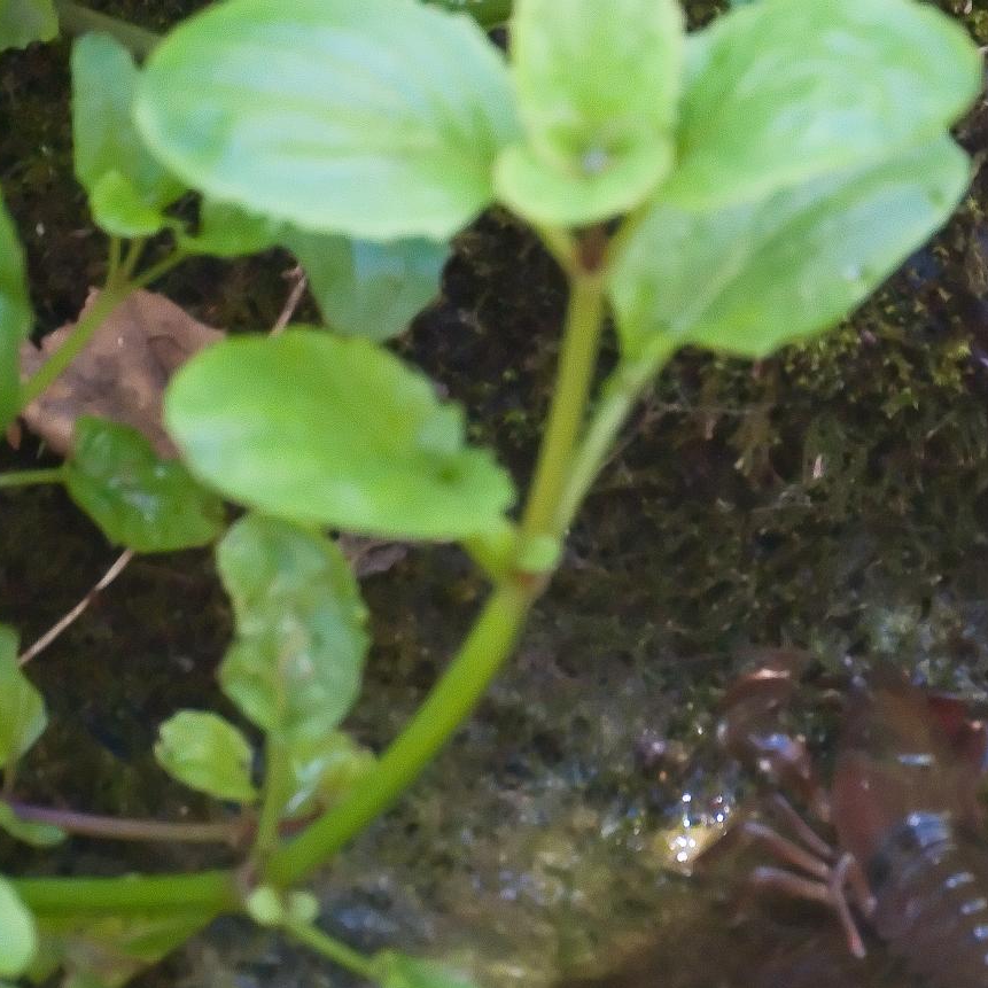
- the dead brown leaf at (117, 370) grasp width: 3.2 centimeters
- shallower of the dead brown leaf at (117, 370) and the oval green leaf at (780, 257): the oval green leaf
